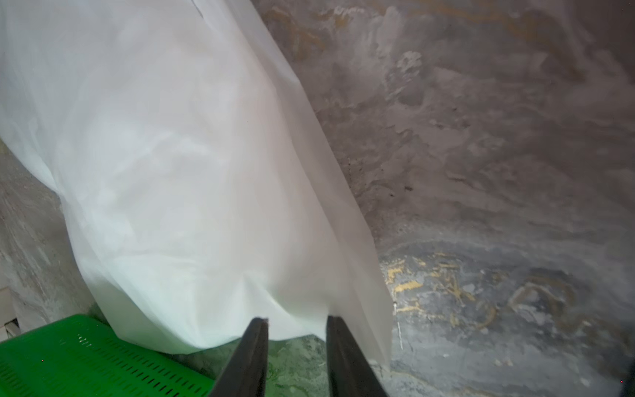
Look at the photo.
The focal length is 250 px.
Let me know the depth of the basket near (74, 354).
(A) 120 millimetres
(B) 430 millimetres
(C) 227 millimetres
C
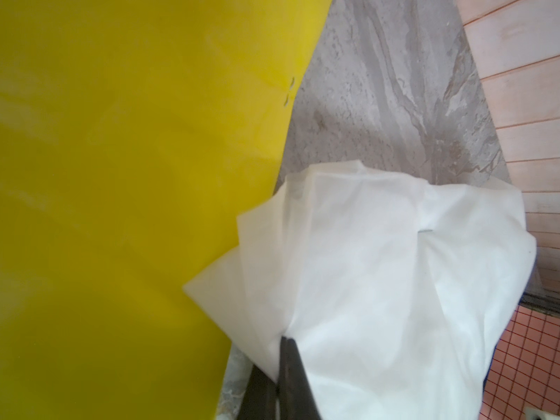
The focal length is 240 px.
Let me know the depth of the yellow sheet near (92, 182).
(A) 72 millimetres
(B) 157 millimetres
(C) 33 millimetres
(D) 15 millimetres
A
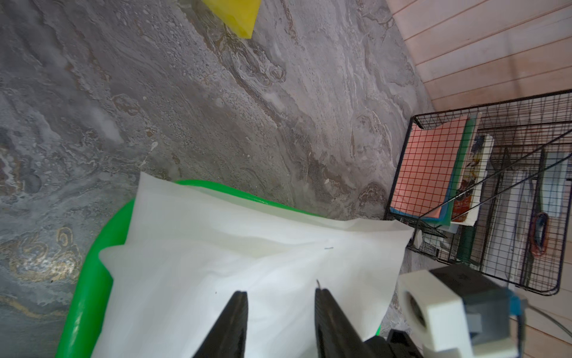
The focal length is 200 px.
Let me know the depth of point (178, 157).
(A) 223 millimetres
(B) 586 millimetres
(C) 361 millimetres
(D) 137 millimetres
A
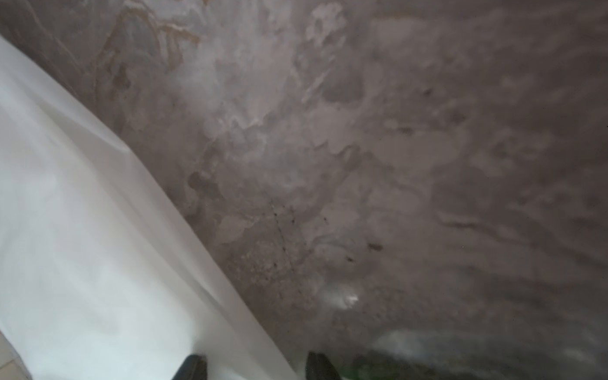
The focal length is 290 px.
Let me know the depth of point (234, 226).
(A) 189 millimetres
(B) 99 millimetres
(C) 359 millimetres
B
